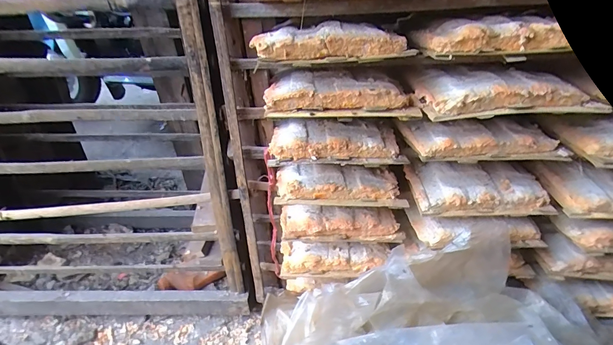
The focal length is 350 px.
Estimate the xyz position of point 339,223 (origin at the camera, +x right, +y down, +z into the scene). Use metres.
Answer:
(0.060, 0.093, 0.632)

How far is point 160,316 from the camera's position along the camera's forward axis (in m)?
0.863

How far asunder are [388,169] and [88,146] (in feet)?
2.960

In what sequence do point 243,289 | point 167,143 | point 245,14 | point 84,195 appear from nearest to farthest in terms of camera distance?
point 245,14 < point 243,289 < point 167,143 < point 84,195

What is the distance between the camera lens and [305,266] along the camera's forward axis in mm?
663

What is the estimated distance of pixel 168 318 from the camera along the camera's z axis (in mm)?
862

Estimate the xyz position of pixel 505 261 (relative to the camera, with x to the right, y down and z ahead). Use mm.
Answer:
(332, 149, 581)

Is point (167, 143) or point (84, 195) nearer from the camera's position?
point (167, 143)

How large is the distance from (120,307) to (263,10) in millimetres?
762

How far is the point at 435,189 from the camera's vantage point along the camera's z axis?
0.620 m

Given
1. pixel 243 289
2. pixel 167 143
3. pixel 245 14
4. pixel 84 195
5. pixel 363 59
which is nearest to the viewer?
pixel 363 59

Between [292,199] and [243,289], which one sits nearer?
[292,199]

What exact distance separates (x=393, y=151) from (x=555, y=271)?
385mm

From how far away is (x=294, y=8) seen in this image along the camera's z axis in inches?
20.77

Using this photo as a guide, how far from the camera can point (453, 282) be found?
62.1cm

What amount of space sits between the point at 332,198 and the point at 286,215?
0.374 feet

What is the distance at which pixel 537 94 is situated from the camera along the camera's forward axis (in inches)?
18.94

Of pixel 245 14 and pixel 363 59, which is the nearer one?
pixel 363 59

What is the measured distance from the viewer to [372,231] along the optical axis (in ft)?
2.143

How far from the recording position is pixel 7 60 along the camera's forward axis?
58.9 cm

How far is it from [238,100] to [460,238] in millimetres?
442

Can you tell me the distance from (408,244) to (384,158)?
204 millimetres

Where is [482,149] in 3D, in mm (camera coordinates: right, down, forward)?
(274, -36, 540)
